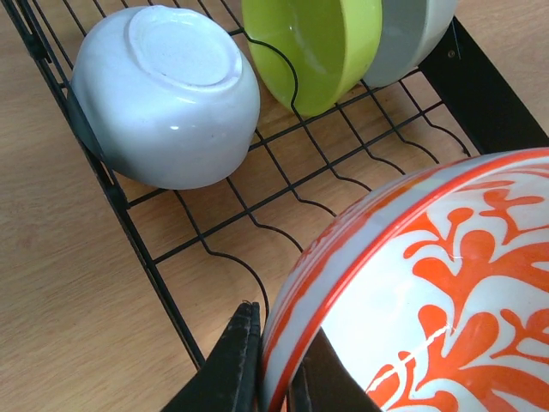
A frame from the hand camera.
Question: How far into the scene is point x=496, y=190, counting from the camera? (Unit: millimetres)
Answer: It's about 96 millimeters away.

Question: For the log: distance between point x=202, y=283 and point x=158, y=231? (Unit: millimetres)
Answer: I get 45 millimeters.

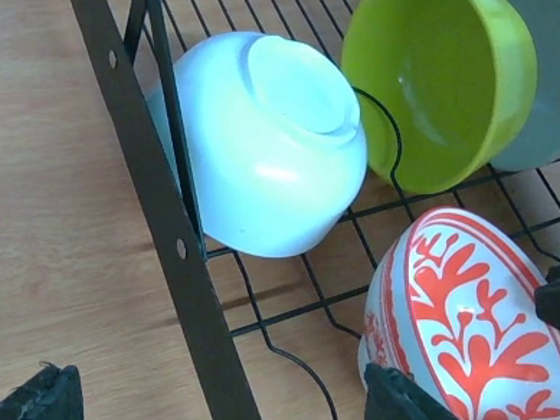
Question: How far into the scene is point x=12, y=353, counting from the camera? (Unit: millimetres)
Answer: It's about 231 millimeters away.

Question: For the log: distance between point x=190, y=324 and point x=552, y=23? (Unit: millimetres)
Answer: I get 239 millimeters.

